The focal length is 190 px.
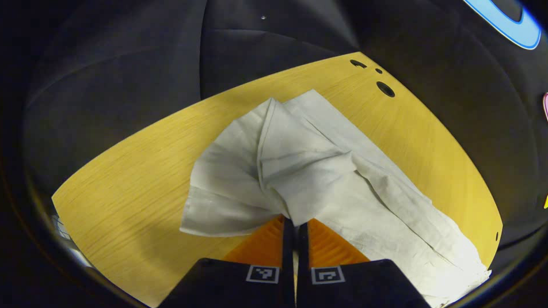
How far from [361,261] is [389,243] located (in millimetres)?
111

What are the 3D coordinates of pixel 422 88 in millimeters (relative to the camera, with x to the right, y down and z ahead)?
(395, -192, 343)

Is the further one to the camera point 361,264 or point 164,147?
point 164,147

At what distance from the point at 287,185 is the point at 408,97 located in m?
0.43

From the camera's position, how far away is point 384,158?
7.89 inches

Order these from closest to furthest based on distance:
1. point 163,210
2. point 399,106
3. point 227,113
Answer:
1. point 163,210
2. point 227,113
3. point 399,106

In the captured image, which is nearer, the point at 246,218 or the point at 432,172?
the point at 246,218

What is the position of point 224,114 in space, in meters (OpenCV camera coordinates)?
(-0.053, -0.047, 0.187)

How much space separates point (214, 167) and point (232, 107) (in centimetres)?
8.4

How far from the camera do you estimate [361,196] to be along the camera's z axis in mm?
165

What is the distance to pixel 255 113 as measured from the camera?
0.606 ft

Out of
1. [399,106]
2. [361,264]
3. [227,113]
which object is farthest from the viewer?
[399,106]

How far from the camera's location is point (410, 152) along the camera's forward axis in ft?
0.75

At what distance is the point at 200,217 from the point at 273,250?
0.239 feet

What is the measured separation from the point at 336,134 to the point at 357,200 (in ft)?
0.30

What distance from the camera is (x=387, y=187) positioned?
0.552ft

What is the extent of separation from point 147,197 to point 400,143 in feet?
1.06

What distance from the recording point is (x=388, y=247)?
5.50 inches

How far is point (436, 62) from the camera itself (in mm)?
254

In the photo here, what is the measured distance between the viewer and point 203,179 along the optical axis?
14.6cm

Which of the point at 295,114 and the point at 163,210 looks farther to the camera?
the point at 295,114

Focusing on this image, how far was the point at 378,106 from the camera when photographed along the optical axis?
276mm

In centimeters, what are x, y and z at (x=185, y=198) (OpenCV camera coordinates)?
(-7.6, 4.4, 14.0)
